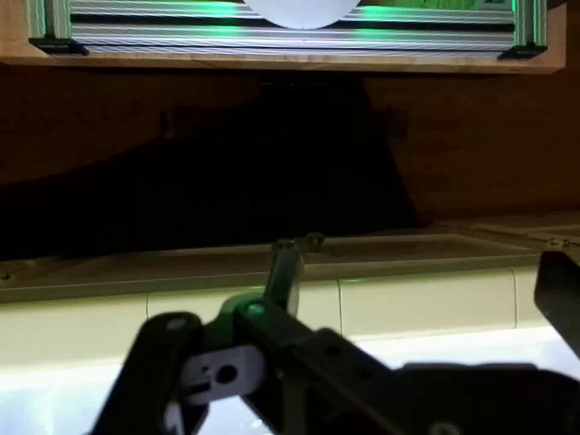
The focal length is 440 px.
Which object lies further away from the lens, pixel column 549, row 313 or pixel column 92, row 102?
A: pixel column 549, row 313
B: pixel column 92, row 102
B
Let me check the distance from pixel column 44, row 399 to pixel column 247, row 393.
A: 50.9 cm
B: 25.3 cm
A
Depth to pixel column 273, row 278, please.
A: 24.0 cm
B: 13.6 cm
B
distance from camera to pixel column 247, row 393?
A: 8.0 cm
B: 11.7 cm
B
